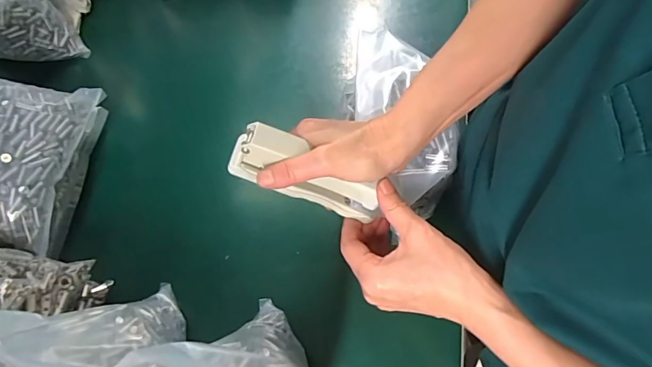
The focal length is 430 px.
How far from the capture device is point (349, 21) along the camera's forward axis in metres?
0.553

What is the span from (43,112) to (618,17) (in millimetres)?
467

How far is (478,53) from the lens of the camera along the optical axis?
28.6cm

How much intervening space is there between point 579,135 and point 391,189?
0.483ft

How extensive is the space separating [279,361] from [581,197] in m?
0.245

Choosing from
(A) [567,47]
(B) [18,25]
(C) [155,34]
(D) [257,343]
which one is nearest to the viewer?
(A) [567,47]

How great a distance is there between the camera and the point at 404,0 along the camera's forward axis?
55.3 centimetres

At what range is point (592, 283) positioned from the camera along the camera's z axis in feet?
0.653

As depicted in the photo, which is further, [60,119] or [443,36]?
[443,36]

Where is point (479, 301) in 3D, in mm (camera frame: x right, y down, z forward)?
(98, 75, 272)

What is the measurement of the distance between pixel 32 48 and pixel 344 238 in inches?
18.27

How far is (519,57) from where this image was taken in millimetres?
283

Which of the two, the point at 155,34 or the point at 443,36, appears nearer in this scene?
the point at 443,36

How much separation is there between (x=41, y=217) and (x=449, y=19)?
50.9cm

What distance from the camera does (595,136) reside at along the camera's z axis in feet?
0.566

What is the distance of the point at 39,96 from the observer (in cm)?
42.8

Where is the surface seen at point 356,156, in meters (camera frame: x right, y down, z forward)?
(0.021, -0.019, 0.297)

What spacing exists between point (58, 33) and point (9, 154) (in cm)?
20.9

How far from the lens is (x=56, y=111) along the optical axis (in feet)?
1.404

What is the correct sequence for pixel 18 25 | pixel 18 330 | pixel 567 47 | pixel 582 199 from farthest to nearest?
pixel 18 25 > pixel 18 330 > pixel 567 47 > pixel 582 199

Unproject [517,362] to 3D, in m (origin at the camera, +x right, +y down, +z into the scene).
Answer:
(0.119, 0.111, 0.265)

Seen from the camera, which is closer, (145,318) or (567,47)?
(567,47)

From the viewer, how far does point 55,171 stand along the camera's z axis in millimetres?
425
